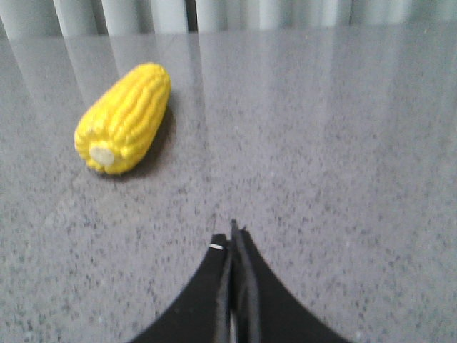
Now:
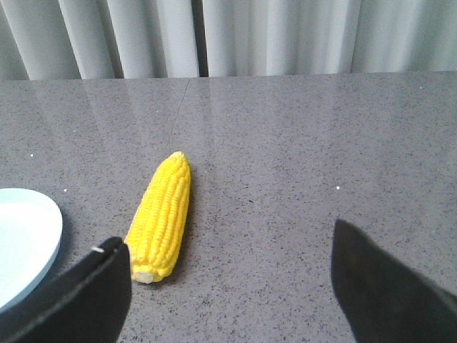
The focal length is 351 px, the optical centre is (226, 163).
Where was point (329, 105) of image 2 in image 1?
[328, 46]
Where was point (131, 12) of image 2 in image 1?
out of view
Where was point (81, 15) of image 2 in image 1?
out of view
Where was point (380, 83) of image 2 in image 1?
[381, 31]
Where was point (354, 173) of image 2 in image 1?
[359, 89]
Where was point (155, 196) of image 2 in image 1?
[124, 85]
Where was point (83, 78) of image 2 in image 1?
[63, 35]
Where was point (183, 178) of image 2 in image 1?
[160, 78]
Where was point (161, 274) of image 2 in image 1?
[124, 155]
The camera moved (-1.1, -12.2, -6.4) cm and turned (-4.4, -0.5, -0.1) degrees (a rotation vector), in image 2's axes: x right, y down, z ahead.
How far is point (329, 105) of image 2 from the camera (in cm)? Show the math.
Match in image 1: (328, 46)
Lens distortion: small
Without the rotation = (328, 46) rotated by (4.4, 0.5, 0.1) degrees = (335, 15)
Parallax in y = 15 − 105 = -90 px
Pixels from centre = 15 − 163 = -148 px
Depth = (focal length × move down − pixels from centre × move ahead) ÷ parallax = (351 × (-12.2) − (-148) × (-6.4)) ÷ (-90) = (-4282.2 − 947.2) ÷ (-90) = -5229.4 ÷ (-90) = 58.1 cm
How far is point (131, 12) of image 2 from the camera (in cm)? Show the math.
Match in image 1: out of view, so can't triangulate
Depth by eye ≈ 64.9 cm
